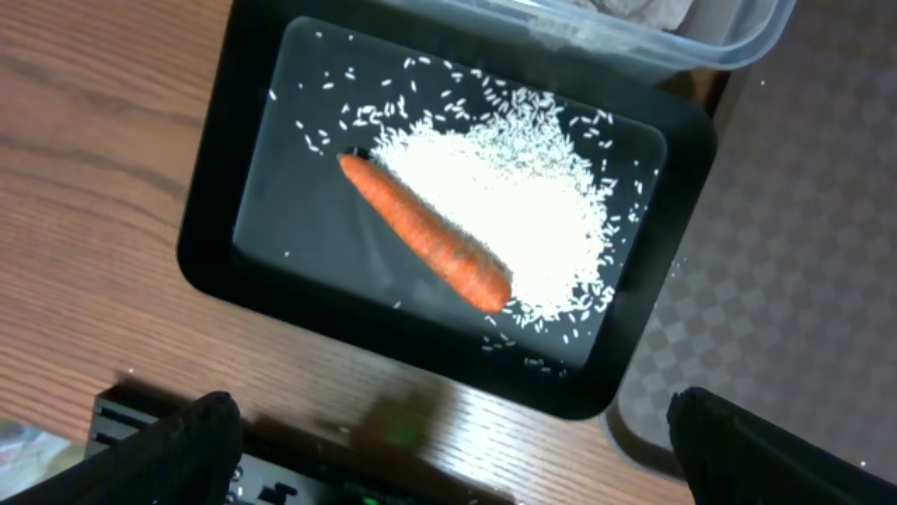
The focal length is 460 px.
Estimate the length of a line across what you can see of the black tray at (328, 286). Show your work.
Physical size ≈ 28.0 cm
Edges: (209, 109), (666, 268)
Size in the image = √((666 - 209)² + (268 - 109)²) = 484 px
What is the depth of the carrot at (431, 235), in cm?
27.7
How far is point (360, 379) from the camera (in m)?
0.310
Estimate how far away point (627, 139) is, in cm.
27.2
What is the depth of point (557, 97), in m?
0.272
